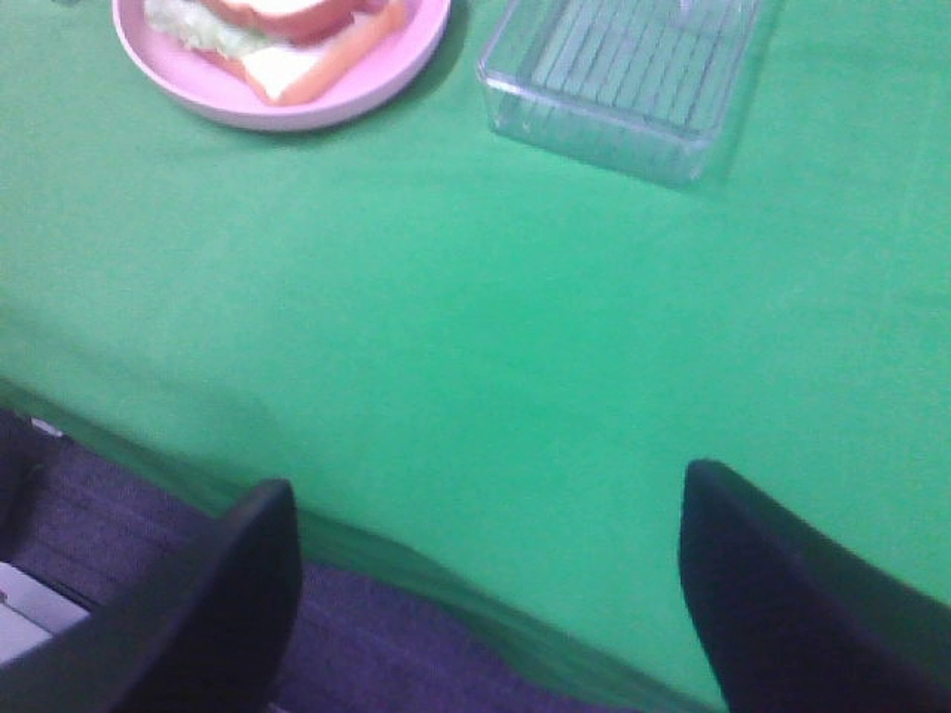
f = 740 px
### With respect to the gripper, is the sandwich located on the left or on the right? Return JSON.
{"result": "left"}

### Determine if the plate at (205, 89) is positioned left of the end effector. Return JSON.
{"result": true}

### I want to know how far the sandwich is from the camera. Answer in centimetres. No need to be exact. Return JSON.
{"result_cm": 43}

### How far ahead of the fingertips is the plate, measured along the gripper's pointing direction? Answer in centimetres. No need to be exact. Return JSON.
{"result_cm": 36}

### Looking through the gripper camera, what's the vertical distance between the gripper's aim line and the sandwich? Answer in centimetres. No need to be exact. Return JSON. Use signs: + is up.
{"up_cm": 7}

